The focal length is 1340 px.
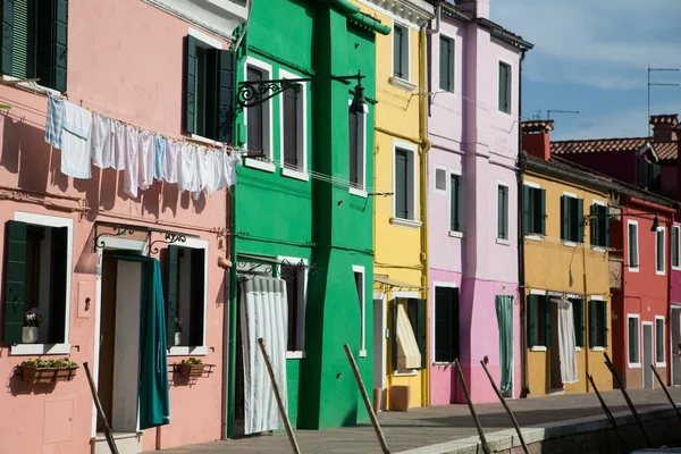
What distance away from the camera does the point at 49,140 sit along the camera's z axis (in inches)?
555

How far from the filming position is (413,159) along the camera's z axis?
2797cm

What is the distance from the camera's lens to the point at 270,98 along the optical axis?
20.0m

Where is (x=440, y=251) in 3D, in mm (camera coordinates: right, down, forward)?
(2187, 531, 29266)

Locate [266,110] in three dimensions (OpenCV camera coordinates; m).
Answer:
(-1.13, -1.76, 20.39)

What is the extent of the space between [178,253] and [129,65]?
2878 millimetres

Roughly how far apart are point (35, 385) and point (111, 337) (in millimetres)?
2251

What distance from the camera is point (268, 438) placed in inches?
755

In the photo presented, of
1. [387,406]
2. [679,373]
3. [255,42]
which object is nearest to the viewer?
[255,42]

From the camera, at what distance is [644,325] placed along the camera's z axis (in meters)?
42.2

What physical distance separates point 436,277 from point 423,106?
3.71 meters

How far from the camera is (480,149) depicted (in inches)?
1212

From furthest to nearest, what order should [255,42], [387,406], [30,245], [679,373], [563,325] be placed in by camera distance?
1. [679,373]
2. [563,325]
3. [387,406]
4. [255,42]
5. [30,245]

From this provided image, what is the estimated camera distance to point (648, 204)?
42.3 metres

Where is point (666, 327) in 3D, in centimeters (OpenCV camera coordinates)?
(1063, 327, 4378)

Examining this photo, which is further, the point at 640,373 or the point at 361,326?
the point at 640,373

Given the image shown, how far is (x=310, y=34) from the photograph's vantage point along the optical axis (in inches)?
863

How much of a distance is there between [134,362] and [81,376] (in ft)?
4.21

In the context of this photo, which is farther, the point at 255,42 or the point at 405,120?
the point at 405,120

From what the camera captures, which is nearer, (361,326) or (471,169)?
(361,326)

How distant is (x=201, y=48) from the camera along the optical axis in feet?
61.1

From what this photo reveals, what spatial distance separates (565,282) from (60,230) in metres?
23.3

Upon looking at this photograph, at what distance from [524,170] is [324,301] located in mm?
13380
